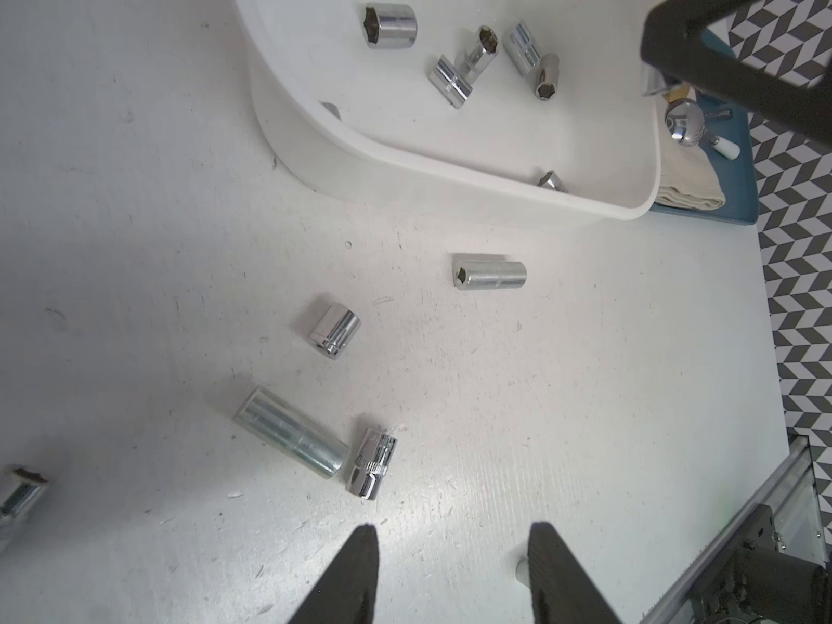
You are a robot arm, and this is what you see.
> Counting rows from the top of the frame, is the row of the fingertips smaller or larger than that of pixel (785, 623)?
smaller
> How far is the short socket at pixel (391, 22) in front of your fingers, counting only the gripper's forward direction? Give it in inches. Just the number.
7.3
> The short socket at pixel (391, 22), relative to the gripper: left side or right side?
left
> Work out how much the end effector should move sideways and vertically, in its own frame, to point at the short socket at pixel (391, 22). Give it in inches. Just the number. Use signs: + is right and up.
(-0.8, 5.6)
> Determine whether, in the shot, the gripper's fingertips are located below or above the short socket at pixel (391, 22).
below
